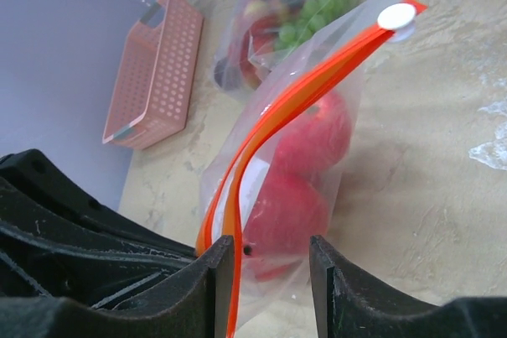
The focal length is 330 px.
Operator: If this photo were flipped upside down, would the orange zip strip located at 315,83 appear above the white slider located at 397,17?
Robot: yes
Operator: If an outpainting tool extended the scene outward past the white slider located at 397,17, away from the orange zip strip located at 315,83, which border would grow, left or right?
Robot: right
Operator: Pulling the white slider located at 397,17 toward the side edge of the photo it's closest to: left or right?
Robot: right
